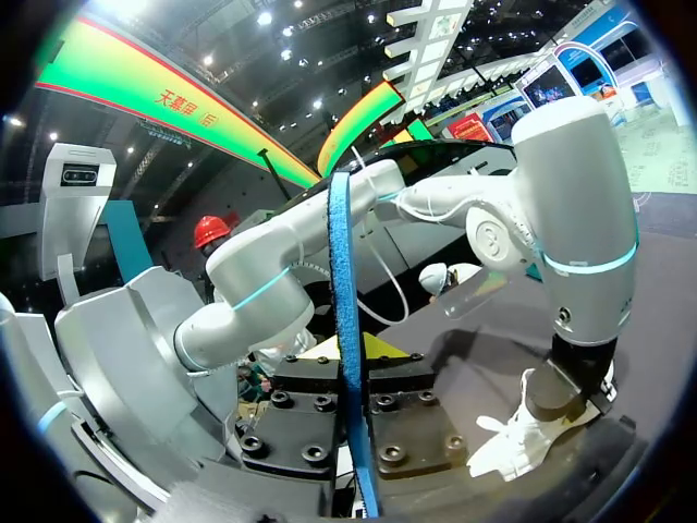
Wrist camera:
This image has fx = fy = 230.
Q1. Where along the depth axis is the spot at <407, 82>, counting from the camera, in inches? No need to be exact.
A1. Approx. 232in

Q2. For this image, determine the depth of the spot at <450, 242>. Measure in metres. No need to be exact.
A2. Approx. 2.57m

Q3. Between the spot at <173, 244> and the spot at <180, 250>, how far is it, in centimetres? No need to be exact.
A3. Approx. 40cm

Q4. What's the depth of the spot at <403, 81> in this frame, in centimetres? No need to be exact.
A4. Approx. 593cm

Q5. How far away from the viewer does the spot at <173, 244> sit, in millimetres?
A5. Approx. 6256mm

